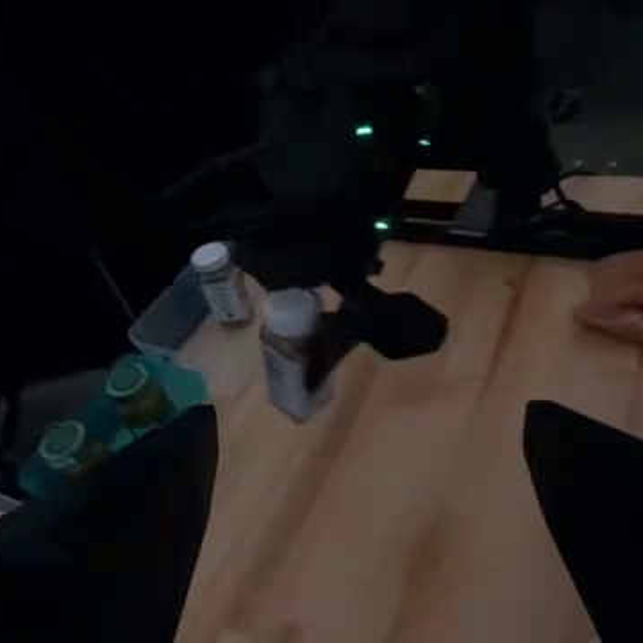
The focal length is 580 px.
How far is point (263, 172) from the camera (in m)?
0.31
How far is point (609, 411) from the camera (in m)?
0.55
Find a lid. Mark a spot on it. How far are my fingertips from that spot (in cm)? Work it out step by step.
Where the fingertips would meet: pixel (373, 428), depth ~ 11.0 cm
Lid: pixel (290, 309), depth ~ 40.1 cm
Forward = object depth - fingertip depth = 40.1 - 11.0 = 29.1 cm
Right of the fingertips ~ -3.1 cm
Down from the fingertips ~ -3.1 cm
Total distance = sqrt(forward**2 + right**2 + down**2) = sqrt(29.1**2 + (-3.1)**2 + (-3.1)**2) = 29.4 cm
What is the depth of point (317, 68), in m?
0.30
